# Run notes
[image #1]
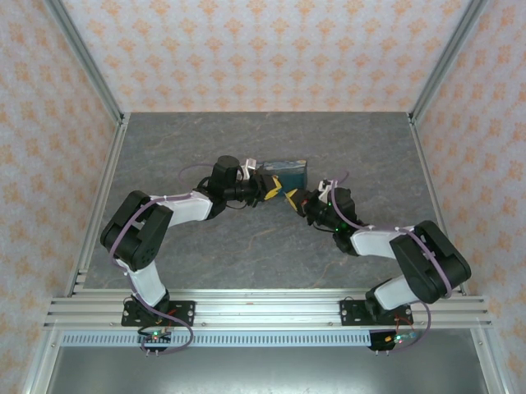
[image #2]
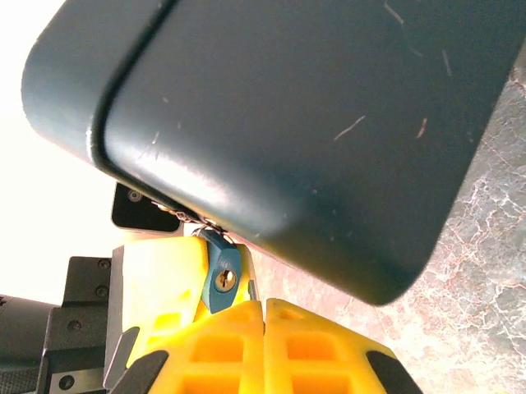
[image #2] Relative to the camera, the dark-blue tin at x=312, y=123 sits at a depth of 5.4 cm.
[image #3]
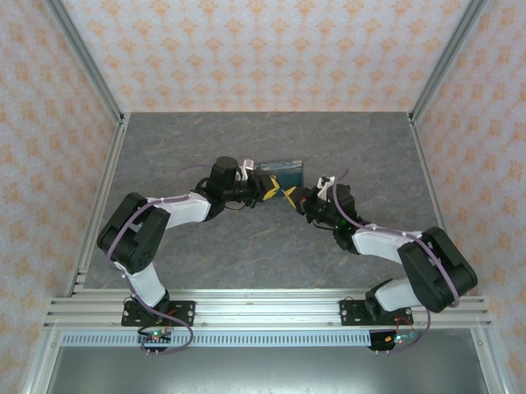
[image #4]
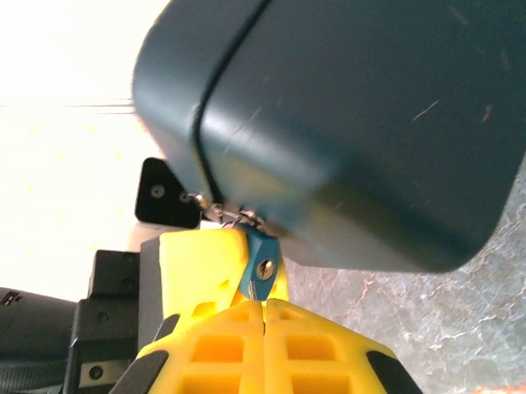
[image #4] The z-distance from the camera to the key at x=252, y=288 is 11.7 cm.
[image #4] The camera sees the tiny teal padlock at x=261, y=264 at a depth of 11.9 cm.
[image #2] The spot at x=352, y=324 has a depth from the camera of 27.7 cm.
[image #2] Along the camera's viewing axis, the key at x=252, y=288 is 13.0 cm out.
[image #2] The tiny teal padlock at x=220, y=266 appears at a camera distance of 11.6 cm.
